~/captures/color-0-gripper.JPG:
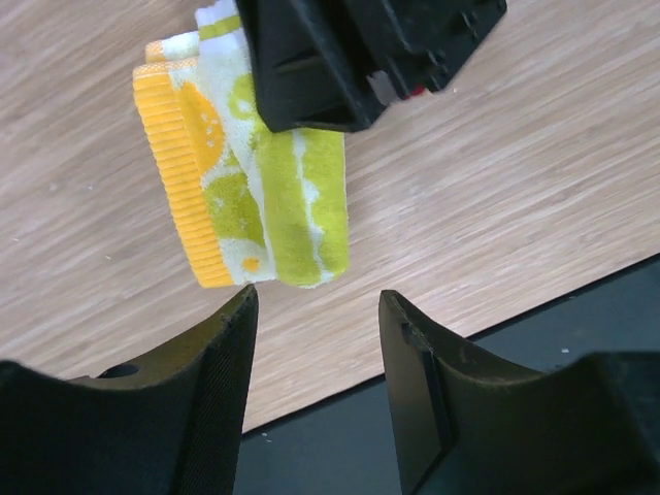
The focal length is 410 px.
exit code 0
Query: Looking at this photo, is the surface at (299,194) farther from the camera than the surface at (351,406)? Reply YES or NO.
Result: NO.
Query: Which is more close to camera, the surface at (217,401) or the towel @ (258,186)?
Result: The surface at (217,401).
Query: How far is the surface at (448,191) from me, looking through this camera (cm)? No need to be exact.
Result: Around 23 cm.
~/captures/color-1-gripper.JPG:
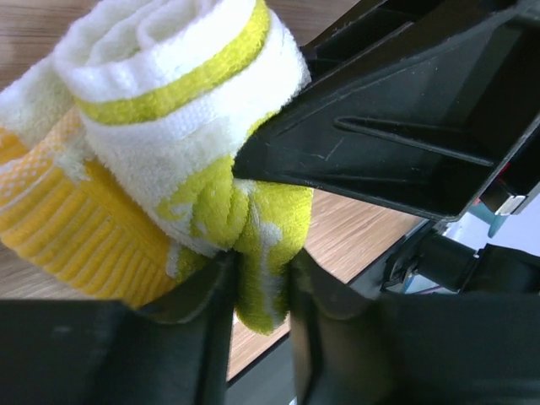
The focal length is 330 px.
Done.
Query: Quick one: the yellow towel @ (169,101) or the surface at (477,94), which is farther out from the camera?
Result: The surface at (477,94).
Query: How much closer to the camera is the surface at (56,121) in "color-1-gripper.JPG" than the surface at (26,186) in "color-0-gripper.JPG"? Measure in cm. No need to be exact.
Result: 14 cm.
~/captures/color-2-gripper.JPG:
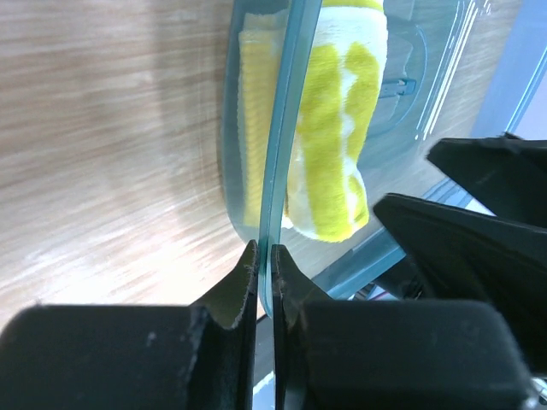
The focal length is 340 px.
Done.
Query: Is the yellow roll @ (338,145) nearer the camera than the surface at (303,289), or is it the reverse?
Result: The surface at (303,289).
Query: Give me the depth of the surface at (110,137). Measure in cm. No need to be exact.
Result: Around 15 cm.
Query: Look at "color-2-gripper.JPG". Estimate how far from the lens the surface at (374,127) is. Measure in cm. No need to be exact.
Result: Around 31 cm.
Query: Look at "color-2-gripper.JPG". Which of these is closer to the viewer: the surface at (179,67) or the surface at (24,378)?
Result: The surface at (24,378).
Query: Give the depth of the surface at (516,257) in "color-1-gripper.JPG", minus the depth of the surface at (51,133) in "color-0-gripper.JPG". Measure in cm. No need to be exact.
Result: 15 cm.
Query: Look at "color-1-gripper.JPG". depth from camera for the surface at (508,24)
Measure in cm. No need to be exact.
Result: Around 8 cm.
